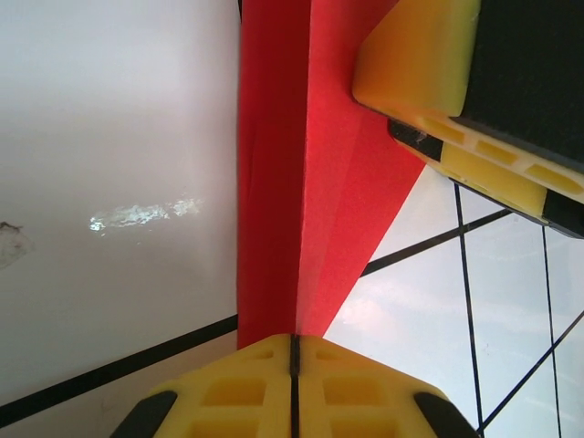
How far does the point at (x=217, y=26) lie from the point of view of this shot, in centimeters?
9.3 cm
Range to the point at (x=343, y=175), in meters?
0.108 m
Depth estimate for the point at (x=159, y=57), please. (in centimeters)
8.4 cm
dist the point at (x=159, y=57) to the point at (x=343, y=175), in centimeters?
5.8 cm
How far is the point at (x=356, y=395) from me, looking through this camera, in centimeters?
7.3 cm
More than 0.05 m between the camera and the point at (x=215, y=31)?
yes
